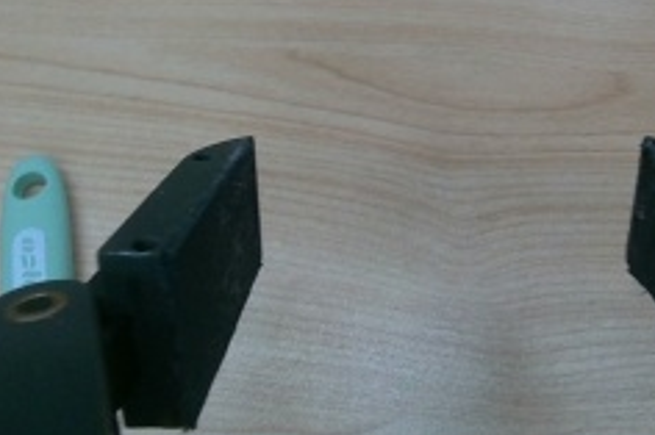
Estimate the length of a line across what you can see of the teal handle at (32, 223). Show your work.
Physical size: about 1.5 cm
Endpoints: (1, 223), (67, 223)
Size in the image = 67 - 1 = 66 px
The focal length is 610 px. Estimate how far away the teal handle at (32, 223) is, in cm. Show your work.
Distance = focal length * physical size / size in the image = 610 * 1.5 / 66 = 13.9 cm
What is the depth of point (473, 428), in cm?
13.1
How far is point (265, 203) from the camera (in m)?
0.154
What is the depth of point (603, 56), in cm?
18.4
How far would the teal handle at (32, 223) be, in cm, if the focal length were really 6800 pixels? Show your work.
Distance = focal length * physical size / size in the image = 6800 * 1.5 / 66 = 154.5 cm
